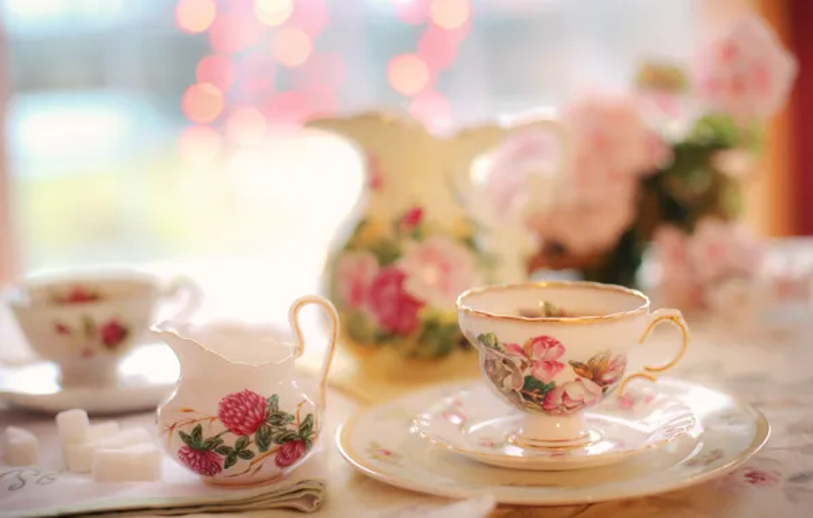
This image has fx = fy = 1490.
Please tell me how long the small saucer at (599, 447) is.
My estimate is 13.7 cm.
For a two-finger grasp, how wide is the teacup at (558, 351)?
My estimate is 9.9 cm.
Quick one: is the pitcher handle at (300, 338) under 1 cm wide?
no
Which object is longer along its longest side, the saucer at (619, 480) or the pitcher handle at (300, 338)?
The saucer is the bigger object.
